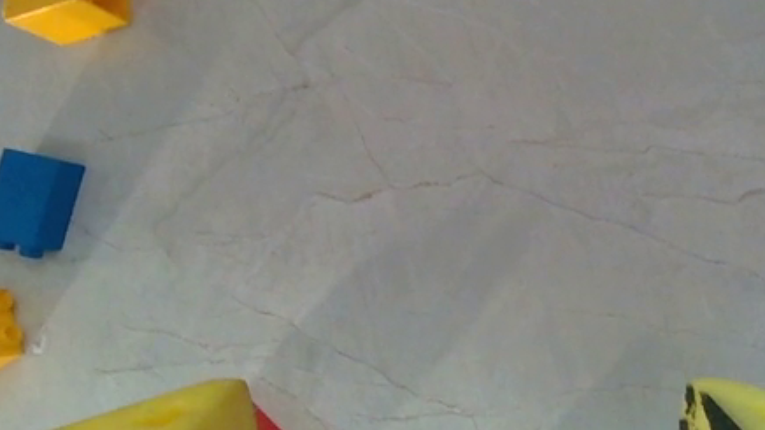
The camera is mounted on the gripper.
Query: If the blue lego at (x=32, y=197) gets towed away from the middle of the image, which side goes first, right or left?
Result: left
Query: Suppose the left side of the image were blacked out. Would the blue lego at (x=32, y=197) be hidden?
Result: yes
